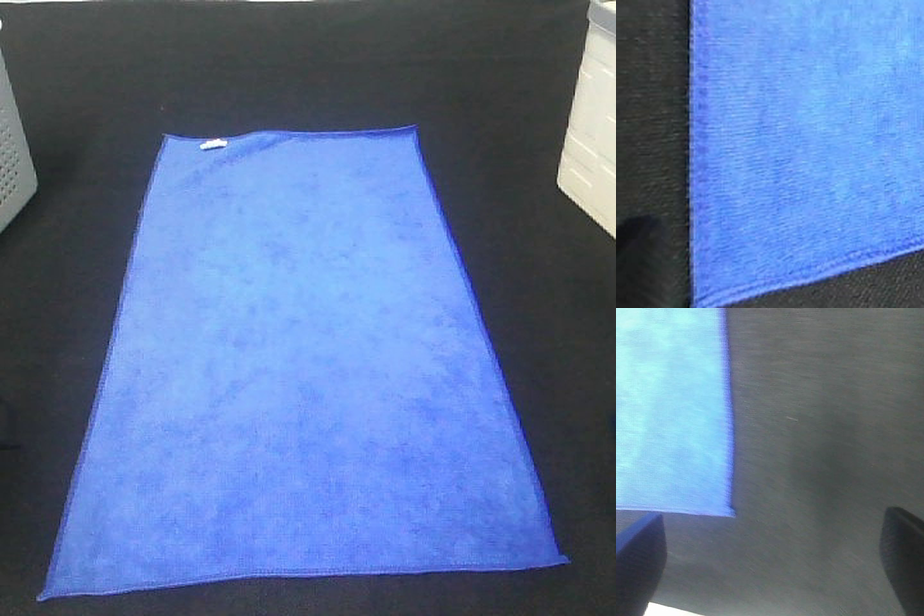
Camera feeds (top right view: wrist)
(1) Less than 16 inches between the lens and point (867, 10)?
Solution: yep
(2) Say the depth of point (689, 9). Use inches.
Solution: The range from the camera to point (689, 9) is 8.3 inches.
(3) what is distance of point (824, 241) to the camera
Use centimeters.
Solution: In this image, the depth of point (824, 241) is roughly 24.6 centimeters.
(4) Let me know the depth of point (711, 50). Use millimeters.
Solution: The camera is separated from point (711, 50) by 216 millimeters.
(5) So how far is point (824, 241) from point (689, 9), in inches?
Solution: As the crow flies, point (824, 241) to point (689, 9) is 3.5 inches.
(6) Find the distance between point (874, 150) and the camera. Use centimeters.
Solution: Looking through the camera, point (874, 150) is about 25.2 centimeters away.
